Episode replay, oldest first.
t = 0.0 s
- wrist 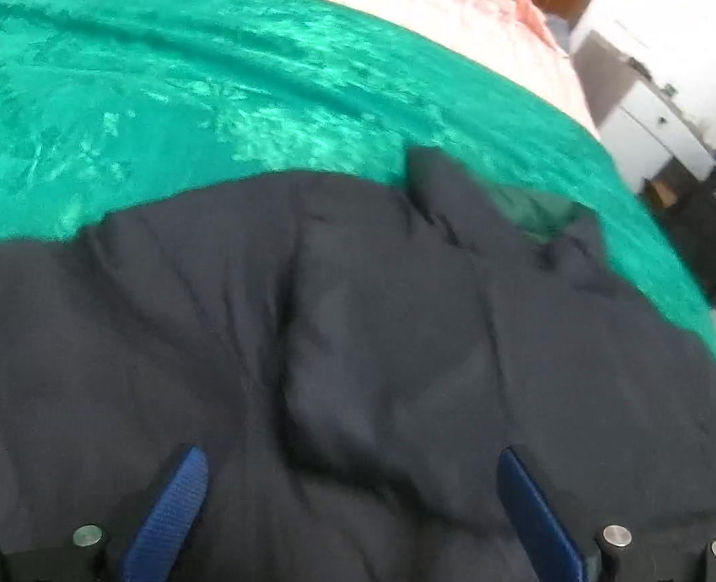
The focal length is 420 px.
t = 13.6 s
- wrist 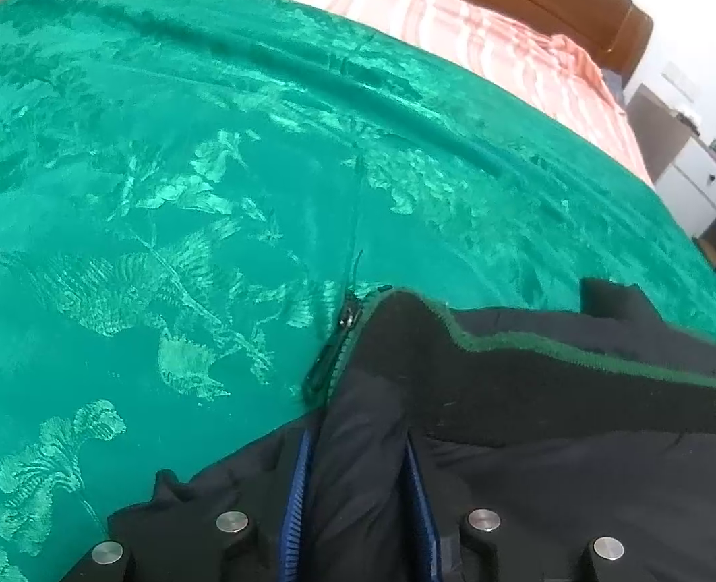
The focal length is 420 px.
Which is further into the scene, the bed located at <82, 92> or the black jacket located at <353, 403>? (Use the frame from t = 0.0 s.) bed
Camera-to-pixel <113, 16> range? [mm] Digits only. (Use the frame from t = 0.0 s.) 366
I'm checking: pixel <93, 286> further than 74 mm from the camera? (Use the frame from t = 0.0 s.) yep
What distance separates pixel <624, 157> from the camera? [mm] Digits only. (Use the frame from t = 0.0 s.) 1453
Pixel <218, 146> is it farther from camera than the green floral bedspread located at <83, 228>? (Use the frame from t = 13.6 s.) yep
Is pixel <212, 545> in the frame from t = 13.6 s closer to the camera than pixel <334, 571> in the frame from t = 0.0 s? yep
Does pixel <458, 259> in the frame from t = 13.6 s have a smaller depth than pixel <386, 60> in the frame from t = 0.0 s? yep
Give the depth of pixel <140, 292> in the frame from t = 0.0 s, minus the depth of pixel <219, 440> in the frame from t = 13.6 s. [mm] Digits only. 41
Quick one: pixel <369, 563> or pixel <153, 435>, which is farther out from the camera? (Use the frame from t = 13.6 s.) pixel <153, 435>
